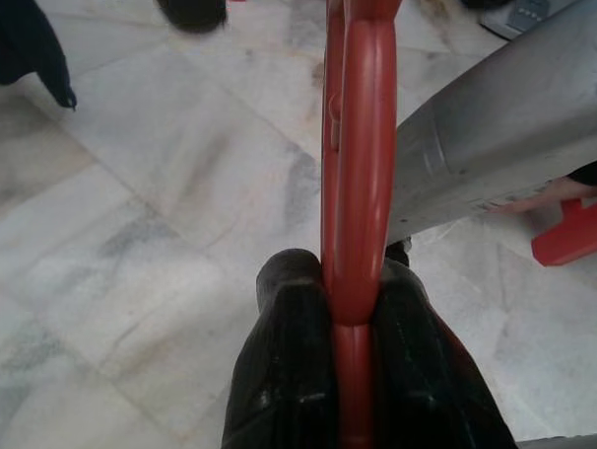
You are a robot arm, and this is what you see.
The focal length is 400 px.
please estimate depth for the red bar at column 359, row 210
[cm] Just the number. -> 6.6
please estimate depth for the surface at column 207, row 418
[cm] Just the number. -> 69.1
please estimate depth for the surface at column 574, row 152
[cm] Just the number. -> 21.3
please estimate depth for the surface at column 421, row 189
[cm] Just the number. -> 28.1
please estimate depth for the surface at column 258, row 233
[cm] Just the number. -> 81.1
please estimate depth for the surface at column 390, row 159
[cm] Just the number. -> 6.6
